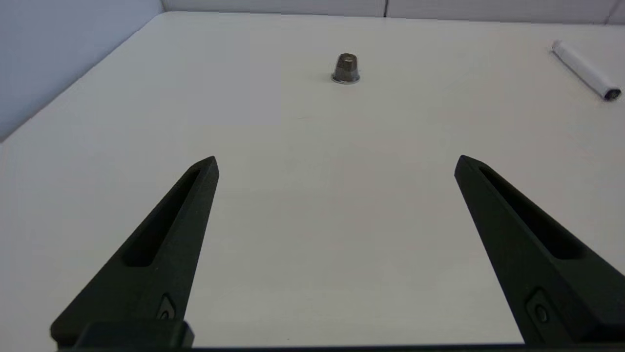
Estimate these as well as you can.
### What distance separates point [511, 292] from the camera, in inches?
3.4

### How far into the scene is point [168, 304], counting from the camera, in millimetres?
74

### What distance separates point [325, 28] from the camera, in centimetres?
53.0

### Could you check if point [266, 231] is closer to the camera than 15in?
yes

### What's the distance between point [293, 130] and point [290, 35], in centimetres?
26.9

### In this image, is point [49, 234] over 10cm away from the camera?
yes

